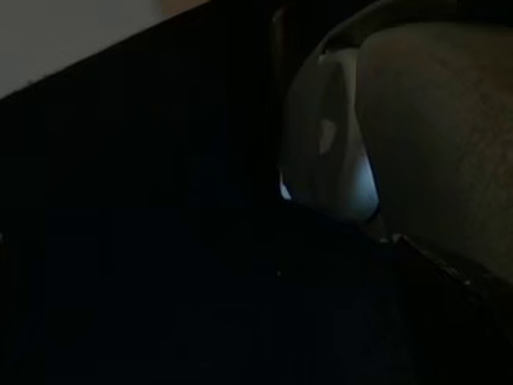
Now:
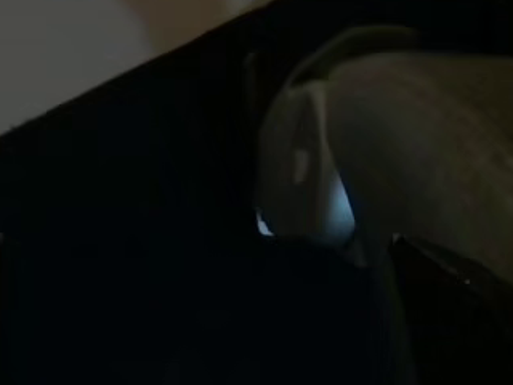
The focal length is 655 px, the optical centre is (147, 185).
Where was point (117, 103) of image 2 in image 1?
[138, 61]
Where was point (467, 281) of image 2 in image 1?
on the gripper
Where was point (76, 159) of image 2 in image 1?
[93, 118]
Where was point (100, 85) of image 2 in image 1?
[120, 42]
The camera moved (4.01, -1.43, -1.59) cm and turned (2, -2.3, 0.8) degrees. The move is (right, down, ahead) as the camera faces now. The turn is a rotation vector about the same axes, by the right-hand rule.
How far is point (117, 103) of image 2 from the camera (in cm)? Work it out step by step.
Match in image 1: (138, 61)
Lens distortion: small
Corrected for the turn = (138, 61) rotated by (-2, 2.3, -0.8) degrees = (163, 84)
Parallax in x = 163 - 117 = 46 px
Pixels from centre = 163 - 147 = 16 px
Depth = (focal length * move right - pixels from centre * move ahead) / parallax = (655 * 4.01 - 16 * (-1.59)) / 46 = (2626.55 - (-25.44)) / 46 = 2651.99 / 46 = 57.7 cm
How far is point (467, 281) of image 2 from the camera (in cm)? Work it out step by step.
Match in image 1: it moves with the camera, so can't triangulate
Estimated depth ~ 8.8 cm
